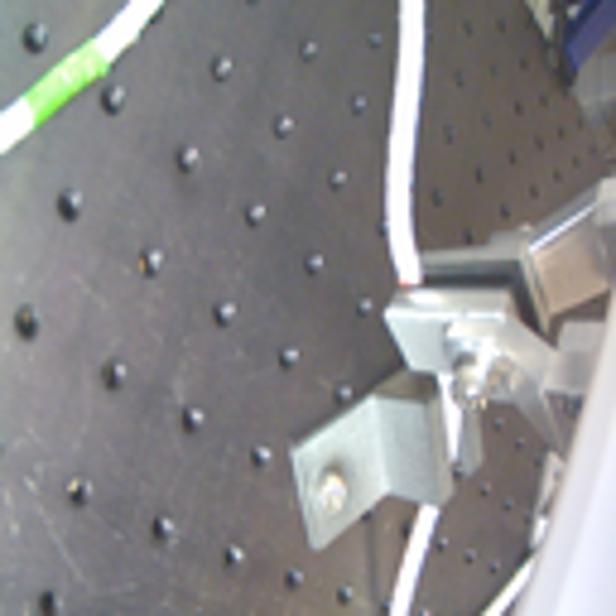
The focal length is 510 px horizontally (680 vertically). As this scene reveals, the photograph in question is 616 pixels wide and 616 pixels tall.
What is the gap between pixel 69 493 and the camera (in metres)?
0.11

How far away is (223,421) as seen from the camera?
0.14 metres

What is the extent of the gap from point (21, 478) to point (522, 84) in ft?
0.82

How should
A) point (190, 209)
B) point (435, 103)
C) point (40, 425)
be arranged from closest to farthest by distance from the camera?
point (40, 425) → point (190, 209) → point (435, 103)

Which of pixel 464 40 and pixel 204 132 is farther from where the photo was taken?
pixel 464 40

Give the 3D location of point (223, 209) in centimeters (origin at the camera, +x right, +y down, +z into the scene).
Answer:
(-2.2, -2.1, 13.7)

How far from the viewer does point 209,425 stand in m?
0.13

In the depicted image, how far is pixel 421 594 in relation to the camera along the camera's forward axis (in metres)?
0.19

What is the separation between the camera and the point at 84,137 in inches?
4.50

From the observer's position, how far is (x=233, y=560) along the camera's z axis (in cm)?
13.8

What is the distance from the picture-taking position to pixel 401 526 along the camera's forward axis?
0.588 feet

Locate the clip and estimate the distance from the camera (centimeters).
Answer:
[382, 474], 17.0 centimeters

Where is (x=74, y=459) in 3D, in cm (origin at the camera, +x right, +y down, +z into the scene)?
(-5.5, 2.6, 11.2)

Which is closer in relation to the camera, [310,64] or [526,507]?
[310,64]

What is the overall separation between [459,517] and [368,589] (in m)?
0.05

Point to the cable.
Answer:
[397,146]

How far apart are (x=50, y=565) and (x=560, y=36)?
0.32 metres

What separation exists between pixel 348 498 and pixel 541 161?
17.5cm

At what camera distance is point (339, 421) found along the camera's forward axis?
0.518 ft
